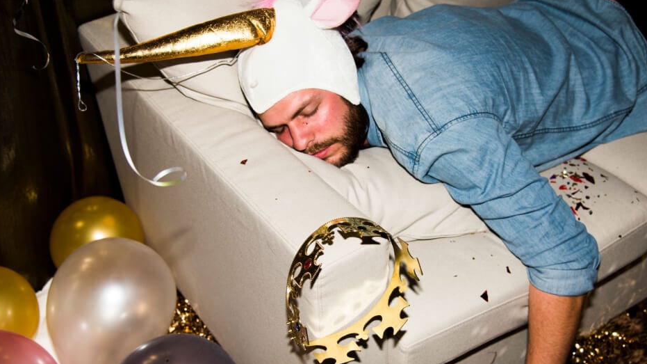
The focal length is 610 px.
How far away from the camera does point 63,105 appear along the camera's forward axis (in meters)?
1.70

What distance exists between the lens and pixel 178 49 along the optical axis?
50.0 inches

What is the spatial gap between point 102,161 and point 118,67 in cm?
70

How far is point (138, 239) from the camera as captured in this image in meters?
1.80

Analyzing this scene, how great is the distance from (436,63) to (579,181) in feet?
1.87

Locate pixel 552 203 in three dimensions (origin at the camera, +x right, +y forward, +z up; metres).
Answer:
(0.47, 1.26, -0.04)

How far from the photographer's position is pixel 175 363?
1.28m

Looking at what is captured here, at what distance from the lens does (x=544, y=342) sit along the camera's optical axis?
4.33 ft

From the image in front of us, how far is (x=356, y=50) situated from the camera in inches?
57.1

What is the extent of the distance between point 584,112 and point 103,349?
136 cm

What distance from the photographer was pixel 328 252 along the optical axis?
3.50 feet

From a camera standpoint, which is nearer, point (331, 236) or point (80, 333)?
point (331, 236)

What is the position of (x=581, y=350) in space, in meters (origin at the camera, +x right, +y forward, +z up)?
(0.74, 1.75, -0.48)

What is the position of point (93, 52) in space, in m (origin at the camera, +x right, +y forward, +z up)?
(-0.53, 1.42, 0.30)

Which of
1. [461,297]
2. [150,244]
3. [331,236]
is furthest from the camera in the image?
[150,244]

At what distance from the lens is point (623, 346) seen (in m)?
1.77

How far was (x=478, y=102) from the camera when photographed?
1.29m

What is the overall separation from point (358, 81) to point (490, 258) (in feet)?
1.65

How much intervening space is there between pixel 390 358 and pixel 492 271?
30 centimetres

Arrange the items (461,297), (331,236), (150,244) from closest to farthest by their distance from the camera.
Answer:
(331,236) < (461,297) < (150,244)

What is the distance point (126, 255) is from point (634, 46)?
1481 millimetres

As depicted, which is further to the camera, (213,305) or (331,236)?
(213,305)
